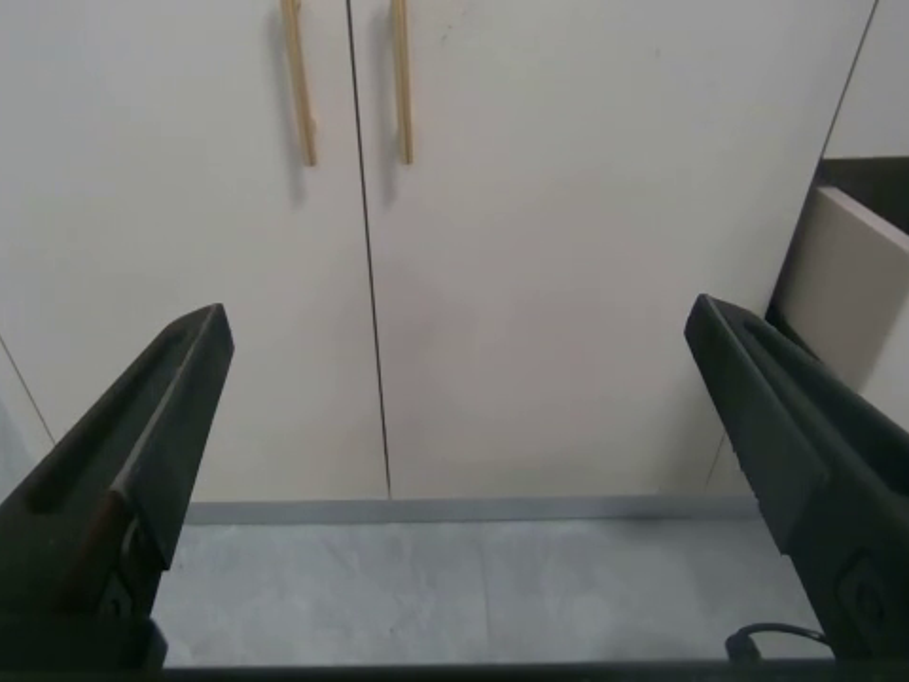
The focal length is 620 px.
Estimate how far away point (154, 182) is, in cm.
51.4
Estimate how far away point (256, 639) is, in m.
0.717
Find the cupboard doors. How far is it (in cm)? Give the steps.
Position in the image: (379, 226)
Edge pixels: (372, 249), (786, 249)
Span in pixels = 786 - 372 = 414 px
Physical span ≈ 36.9 cm
Depth = focal length · physical span / span in pixels = 620 · 36.9 / 414 = 55.3 cm
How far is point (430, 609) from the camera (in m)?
0.742
